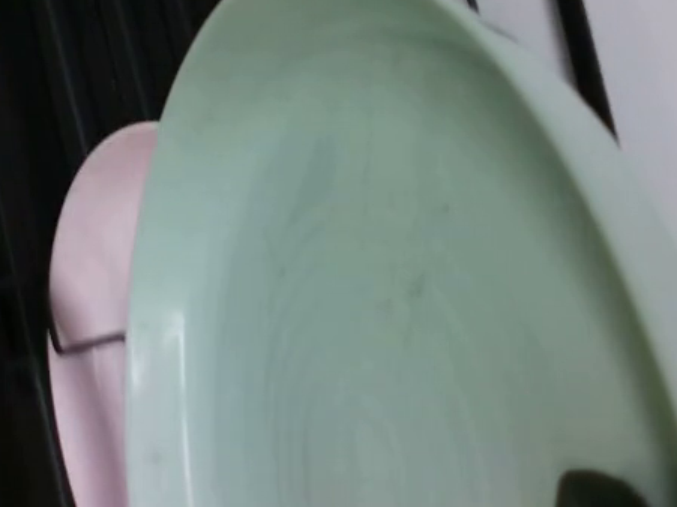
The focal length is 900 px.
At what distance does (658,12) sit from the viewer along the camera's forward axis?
1.230ft

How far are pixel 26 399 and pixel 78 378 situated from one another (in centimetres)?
2.6

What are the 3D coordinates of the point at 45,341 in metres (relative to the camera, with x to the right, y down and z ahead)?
(-0.116, 0.035, 0.353)

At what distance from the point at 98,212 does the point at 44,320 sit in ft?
0.22

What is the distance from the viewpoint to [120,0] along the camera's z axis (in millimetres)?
396

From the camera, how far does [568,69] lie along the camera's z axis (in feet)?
1.39

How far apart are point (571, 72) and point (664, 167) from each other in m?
0.07

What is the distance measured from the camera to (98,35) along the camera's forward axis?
1.273ft

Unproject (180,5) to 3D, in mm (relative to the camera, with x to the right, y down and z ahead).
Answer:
(-72, -113, 413)

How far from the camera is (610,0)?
0.40m

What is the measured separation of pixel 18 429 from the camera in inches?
13.51

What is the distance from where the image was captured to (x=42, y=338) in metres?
0.35

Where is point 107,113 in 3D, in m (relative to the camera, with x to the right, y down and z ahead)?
(-0.099, -0.060, 0.386)

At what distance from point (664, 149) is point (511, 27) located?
103 mm

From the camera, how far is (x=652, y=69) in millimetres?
382

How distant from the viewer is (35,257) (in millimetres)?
358
